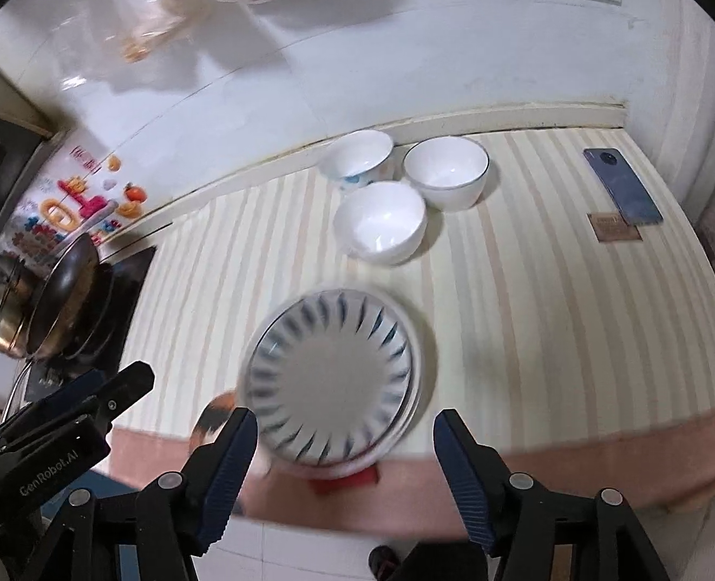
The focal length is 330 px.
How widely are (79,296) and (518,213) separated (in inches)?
28.78

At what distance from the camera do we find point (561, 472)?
236 millimetres

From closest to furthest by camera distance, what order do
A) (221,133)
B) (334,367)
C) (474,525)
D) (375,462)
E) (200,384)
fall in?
(474,525), (375,462), (334,367), (200,384), (221,133)

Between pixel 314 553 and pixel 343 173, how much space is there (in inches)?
45.38

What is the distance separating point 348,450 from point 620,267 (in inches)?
14.72

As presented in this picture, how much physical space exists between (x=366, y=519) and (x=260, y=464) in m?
0.139

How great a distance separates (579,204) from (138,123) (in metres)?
0.714

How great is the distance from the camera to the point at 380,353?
0.333m

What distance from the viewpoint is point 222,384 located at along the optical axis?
1.342ft

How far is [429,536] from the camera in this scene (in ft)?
0.812

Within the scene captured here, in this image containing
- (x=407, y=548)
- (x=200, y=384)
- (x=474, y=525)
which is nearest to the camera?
(x=474, y=525)

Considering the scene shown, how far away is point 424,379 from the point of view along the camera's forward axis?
0.331 metres

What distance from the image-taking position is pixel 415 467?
0.941 feet

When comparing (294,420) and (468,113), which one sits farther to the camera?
(468,113)

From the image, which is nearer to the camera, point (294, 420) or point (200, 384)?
point (294, 420)

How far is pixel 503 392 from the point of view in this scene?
29.7 centimetres

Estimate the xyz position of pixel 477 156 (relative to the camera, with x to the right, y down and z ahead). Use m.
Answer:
(0.157, -0.179, 0.397)

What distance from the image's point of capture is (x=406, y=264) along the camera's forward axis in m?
0.409

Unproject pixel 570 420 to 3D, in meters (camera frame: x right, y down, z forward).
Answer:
(0.209, 0.119, 0.258)

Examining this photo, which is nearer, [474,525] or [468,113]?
[474,525]

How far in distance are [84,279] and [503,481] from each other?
2.239 feet

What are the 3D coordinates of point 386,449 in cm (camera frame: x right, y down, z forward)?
(2.7, 14.1, 27.6)

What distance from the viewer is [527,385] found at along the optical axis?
0.959 ft
